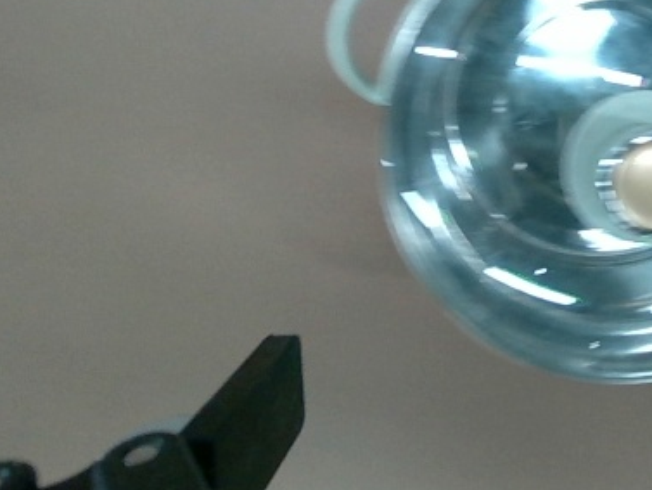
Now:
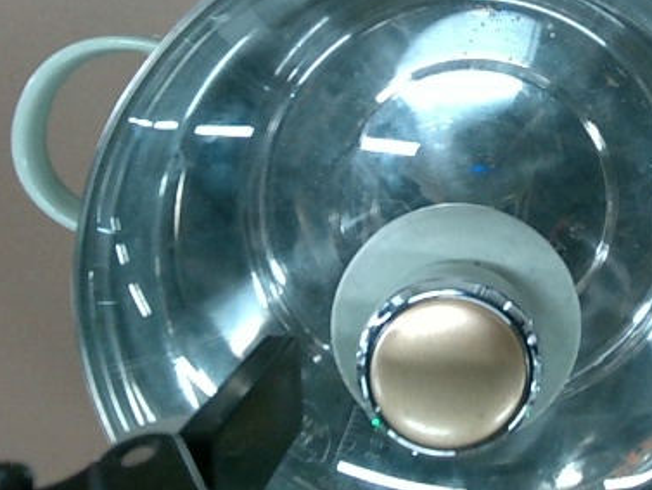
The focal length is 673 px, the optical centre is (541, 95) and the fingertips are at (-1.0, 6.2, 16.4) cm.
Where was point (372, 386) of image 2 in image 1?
[613, 192]
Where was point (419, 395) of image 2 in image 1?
[647, 198]
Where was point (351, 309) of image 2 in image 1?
[588, 152]
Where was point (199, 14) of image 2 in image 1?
out of view
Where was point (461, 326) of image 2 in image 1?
out of view
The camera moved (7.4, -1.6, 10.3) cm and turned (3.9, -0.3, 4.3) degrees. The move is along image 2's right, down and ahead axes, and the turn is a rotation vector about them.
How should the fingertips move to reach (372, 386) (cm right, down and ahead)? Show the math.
Same point in image 1: (613, 192)
Lens distortion: small
Without the rotation = (613, 192) rotated by (-3.9, 0.3, -4.3) degrees = (626, 233)
Disparity in x = 626 - 372 = 254 px
Pixels from centre = 626 - 541 = 85 px
Depth = (focal length * move right - pixels from centre * move ahead) / disparity = (673 * 7.4 - 85 * 10.3) / 254 = (4980.2 - 875.5) / 254 = 4104.7 / 254 = 16.2 cm
Right of the camera = (x - centre x) * depth / focal length = (372 - 541) * 16.2 / 673 = -4.1 cm
Down from the camera = (y - centre y) * depth / focal length = (386 - 95) * 16.2 / 673 = 7.0 cm
Offset = (right, down, depth) - fingertips = (-4.1, 7.0, 16.2) - (-1.0, 6.2, 16.4) = (-3.1, 0.8, -0.2) cm
Between the fingers? maybe
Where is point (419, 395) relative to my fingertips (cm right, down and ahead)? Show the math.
Same point in image 1: (647, 198)
Lens distortion: small
Without the rotation = (647, 198) rotated by (-3.9, 0.3, -4.3) degrees = (661, 237)
Disparity in x = 661 - 419 = 242 px
Pixels from centre = 661 - 541 = 120 px
Depth = (focal length * move right - pixels from centre * move ahead) / disparity = (673 * 7.4 - 120 * 10.3) / 242 = (4980.2 - 1236) / 242 = 3744.2 / 242 = 15.5 cm
Right of the camera = (x - centre x) * depth / focal length = (419 - 541) * 15.5 / 673 = -2.8 cm
Down from the camera = (y - centre y) * depth / focal length = (395 - 95) * 15.5 / 673 = 6.9 cm
Offset = (right, down, depth) - fingertips = (-2.8, 6.9, 15.5) - (-1.0, 6.2, 16.4) = (-1.8, 0.7, -0.9) cm
Between the fingers? yes
